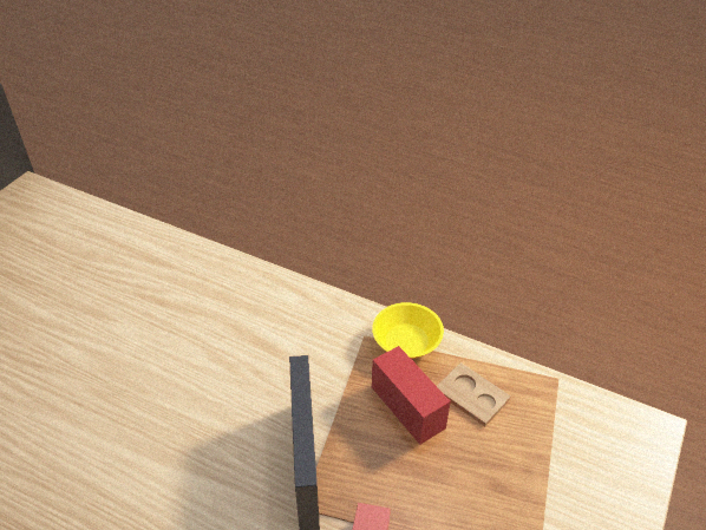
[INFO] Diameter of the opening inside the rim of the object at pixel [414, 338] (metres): 0.093
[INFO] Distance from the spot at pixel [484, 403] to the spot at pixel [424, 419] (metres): 0.121
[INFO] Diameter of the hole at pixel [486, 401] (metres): 0.026
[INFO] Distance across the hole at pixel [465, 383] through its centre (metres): 0.030
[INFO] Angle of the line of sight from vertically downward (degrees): 46
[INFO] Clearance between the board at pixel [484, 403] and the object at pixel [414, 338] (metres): 0.039
